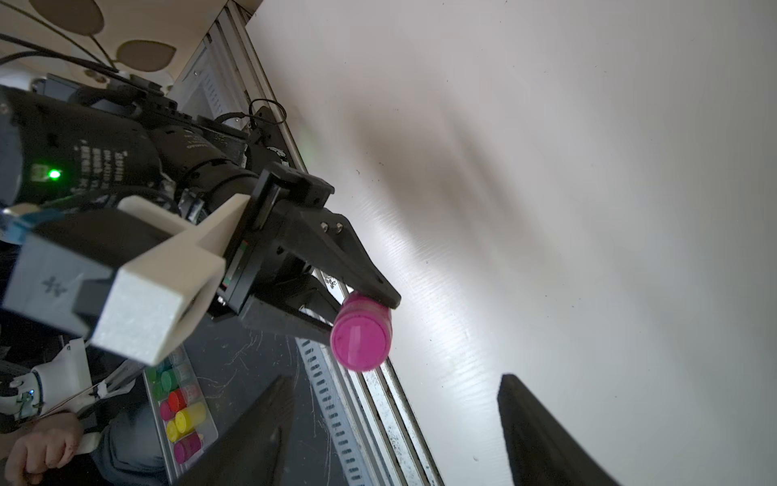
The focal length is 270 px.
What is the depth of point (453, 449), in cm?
30.0
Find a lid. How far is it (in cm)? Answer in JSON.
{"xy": [357, 341], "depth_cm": 14.6}
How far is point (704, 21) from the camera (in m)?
0.212
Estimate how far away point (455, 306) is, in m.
0.297
